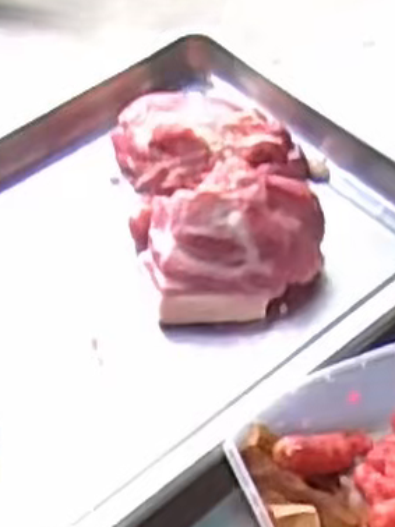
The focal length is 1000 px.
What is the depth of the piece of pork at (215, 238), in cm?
82.7
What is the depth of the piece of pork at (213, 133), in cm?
91.3
